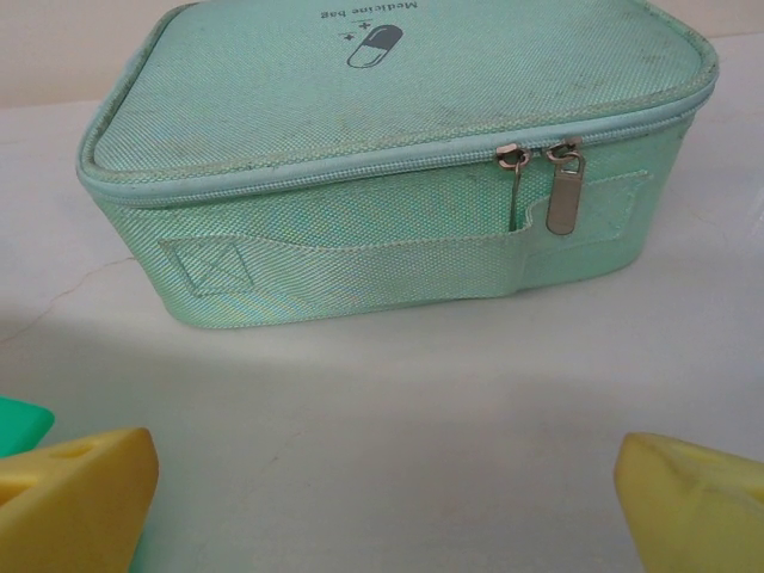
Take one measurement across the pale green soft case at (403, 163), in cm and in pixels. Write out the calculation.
Real span ≈ 23.2 cm
Opposite edges: (78, 163), (672, 163)
Span in the image = 672 - 78 = 594 px
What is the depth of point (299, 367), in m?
0.209
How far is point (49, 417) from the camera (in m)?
0.119
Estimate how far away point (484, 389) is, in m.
0.190
